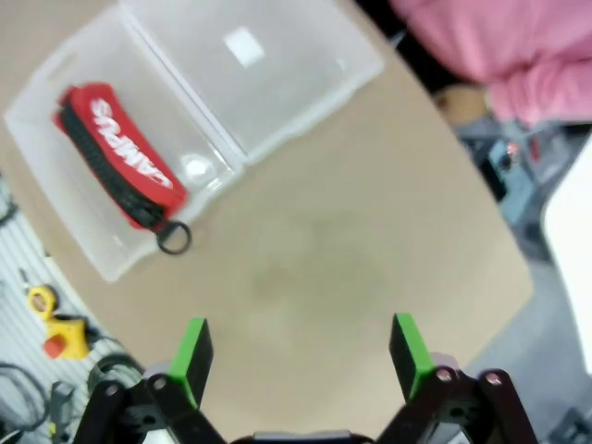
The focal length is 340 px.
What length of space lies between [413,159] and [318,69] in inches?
7.33

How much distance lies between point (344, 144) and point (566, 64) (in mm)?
367

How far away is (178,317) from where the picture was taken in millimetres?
443

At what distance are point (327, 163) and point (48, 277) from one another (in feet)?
1.890

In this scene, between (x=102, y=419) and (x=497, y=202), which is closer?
(x=102, y=419)

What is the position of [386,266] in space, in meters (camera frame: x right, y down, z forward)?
(0.130, 0.057, 0.473)

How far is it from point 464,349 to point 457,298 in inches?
4.07

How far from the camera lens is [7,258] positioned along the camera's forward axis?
1.693 ft

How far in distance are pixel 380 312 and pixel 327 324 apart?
81 mm

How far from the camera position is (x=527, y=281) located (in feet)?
1.694

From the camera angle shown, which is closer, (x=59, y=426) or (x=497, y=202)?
(x=59, y=426)

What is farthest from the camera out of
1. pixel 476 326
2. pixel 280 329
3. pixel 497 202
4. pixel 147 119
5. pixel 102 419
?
pixel 497 202

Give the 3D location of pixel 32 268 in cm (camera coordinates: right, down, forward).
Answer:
(-53.4, 8.4, 53.0)

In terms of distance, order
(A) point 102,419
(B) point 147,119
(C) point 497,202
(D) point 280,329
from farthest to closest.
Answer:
1. (C) point 497,202
2. (D) point 280,329
3. (B) point 147,119
4. (A) point 102,419

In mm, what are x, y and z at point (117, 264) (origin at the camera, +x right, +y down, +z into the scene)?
(-227, 46, 383)

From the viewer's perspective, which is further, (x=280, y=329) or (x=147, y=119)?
(x=280, y=329)

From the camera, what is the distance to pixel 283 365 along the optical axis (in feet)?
1.541

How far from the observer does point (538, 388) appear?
5.533 feet

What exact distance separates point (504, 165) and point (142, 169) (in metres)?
1.099

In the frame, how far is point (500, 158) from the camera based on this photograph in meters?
0.985

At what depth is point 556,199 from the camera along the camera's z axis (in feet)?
1.703

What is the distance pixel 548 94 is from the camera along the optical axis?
37.0 cm

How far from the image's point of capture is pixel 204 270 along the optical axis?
0.442m
